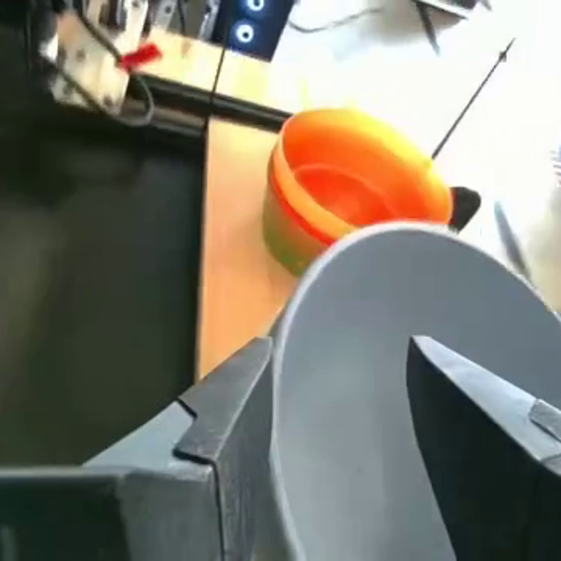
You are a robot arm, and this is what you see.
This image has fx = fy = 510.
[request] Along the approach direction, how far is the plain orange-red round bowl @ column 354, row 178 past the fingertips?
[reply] ~29.0 centimeters.
